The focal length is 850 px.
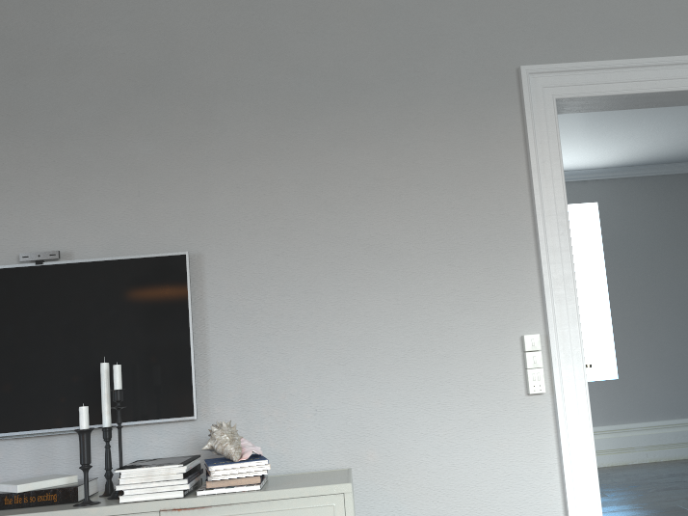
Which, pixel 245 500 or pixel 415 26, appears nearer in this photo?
pixel 245 500

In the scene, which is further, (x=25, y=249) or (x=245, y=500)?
(x=25, y=249)

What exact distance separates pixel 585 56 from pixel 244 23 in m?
1.34

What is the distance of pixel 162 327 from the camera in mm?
3157

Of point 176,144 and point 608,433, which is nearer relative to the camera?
point 176,144

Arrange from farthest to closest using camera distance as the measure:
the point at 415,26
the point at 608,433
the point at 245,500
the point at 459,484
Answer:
the point at 608,433 → the point at 415,26 → the point at 459,484 → the point at 245,500

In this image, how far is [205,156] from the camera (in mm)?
3275

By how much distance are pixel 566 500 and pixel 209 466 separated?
1.31m

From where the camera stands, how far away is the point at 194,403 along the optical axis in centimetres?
312

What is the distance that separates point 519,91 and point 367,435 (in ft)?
4.73

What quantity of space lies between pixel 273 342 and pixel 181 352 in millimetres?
329

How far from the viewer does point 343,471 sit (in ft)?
9.63

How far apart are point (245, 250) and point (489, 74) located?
1.17 meters

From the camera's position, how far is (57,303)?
3.17 metres

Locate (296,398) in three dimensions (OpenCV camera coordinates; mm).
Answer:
(-173, 515, 3159)

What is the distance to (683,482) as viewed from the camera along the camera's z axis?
6412 millimetres

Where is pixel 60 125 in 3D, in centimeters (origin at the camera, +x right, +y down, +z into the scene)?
(-107, -50, 329)

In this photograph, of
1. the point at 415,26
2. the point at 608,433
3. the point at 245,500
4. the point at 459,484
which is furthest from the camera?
the point at 608,433

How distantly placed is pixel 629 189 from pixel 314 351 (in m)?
5.66

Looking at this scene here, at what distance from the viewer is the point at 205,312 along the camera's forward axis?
3.20 metres

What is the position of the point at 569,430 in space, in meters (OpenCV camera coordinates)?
(0.83, 0.64, 3.11)

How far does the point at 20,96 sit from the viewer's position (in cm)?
331

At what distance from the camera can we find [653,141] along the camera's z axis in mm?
6983
